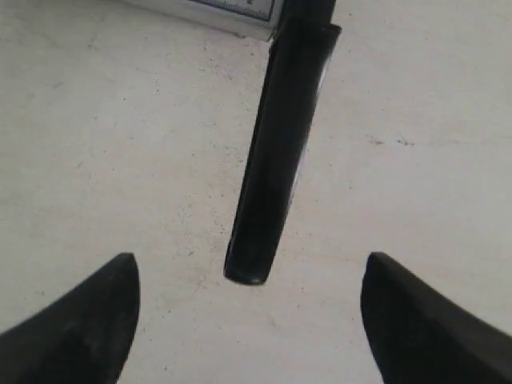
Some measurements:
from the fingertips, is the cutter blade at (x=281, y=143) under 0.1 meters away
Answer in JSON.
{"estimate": true}
